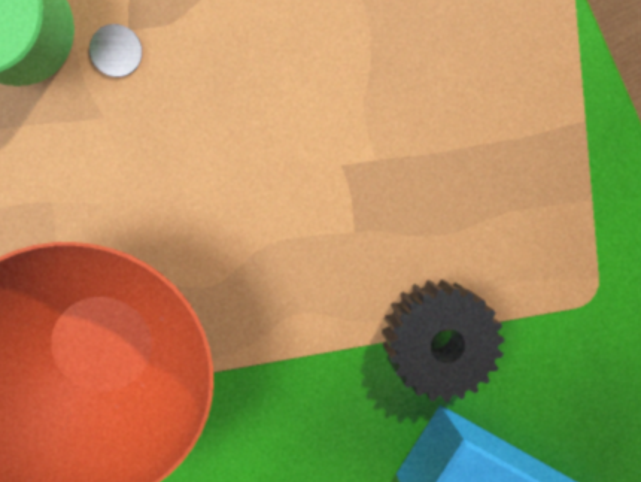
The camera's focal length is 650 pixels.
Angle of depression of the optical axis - 81 deg
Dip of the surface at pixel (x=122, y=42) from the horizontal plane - 0 deg
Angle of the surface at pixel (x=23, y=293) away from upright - 38 deg
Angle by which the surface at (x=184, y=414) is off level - 60 deg
